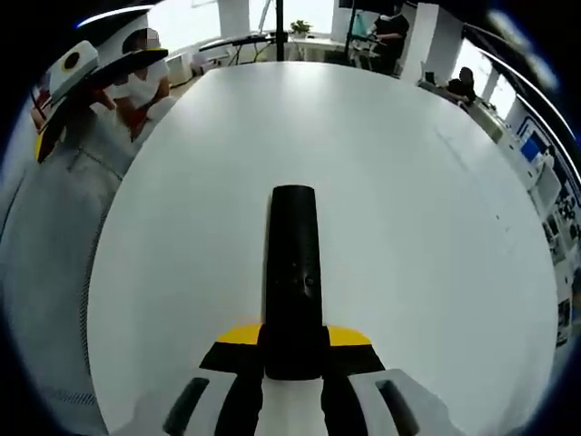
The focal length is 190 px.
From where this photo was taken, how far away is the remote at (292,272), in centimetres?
12.4 cm.
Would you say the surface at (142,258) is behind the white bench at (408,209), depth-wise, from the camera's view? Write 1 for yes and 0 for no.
0
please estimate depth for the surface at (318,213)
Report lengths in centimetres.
Somewhere near 16.7 cm.
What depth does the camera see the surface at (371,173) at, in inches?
7.7 in, roughly.
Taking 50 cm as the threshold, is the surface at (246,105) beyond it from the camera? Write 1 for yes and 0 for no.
0
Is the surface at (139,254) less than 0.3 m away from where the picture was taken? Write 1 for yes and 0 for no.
1
